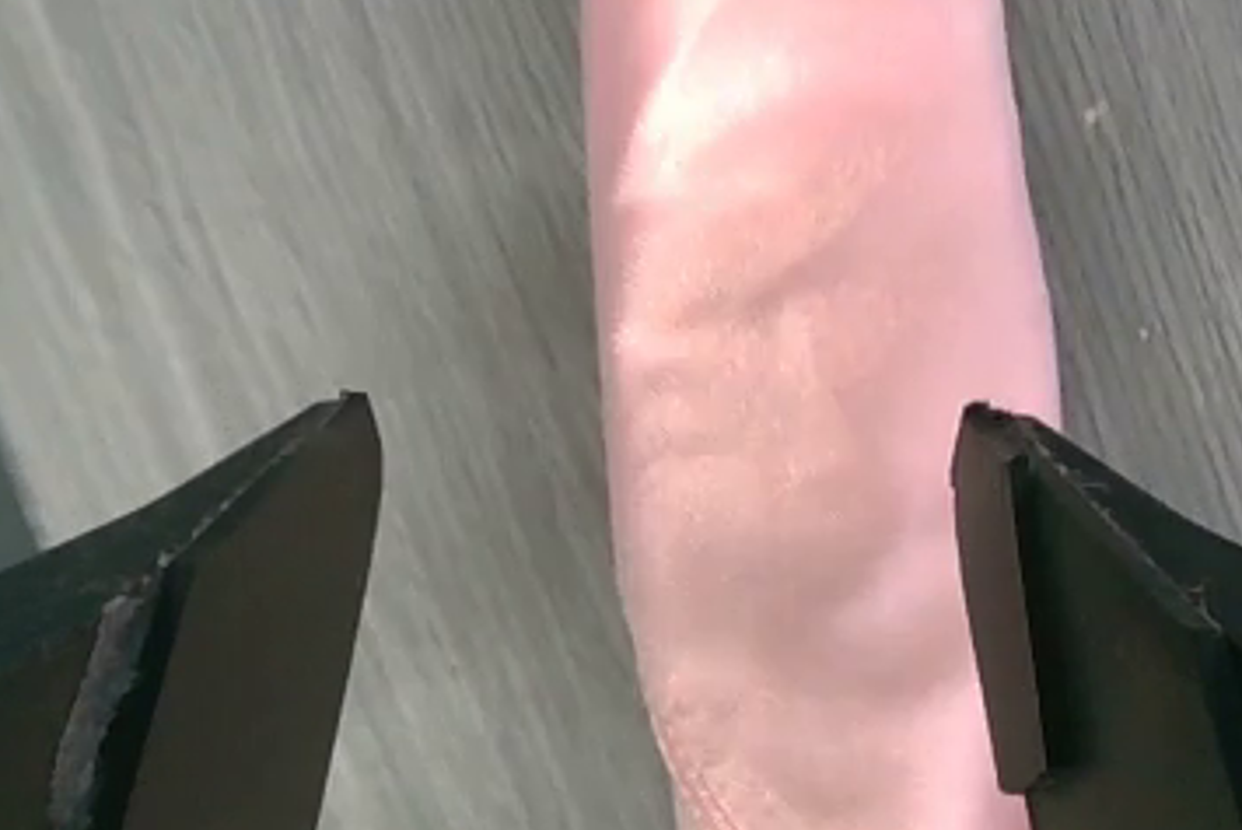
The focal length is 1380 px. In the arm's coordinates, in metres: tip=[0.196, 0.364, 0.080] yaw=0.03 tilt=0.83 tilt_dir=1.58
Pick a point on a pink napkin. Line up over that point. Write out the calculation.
Pink napkin: at (816, 250)
Where the gripper would land: (667, 409)
Gap right in the picture: about 0.020 m
Gap up in the picture: about 0.021 m
Picture right, in the arm's axes = (cos(yaw), sin(yaw)) = (cos(0.03), sin(0.03)) = (1.000, 0.030)
Picture up, in the arm's axes = (-sin(yaw), cos(yaw)) = (-0.030, 1.000)
Move = gap right * picture right + gap up * picture up = 0.020 * (1.000, 0.030) + 0.021 * (-0.030, 1.000) = (0.019, 0.022) m
New position = tip + move = (0.196, 0.364) + (0.019, 0.022) = (0.215, 0.386) m
Distance to move = sqrt(0.019^2 + 0.022^2) = 0.029 m
Lined up to begin with (within 0.02 m)? 0.029 >= 0.02, so no
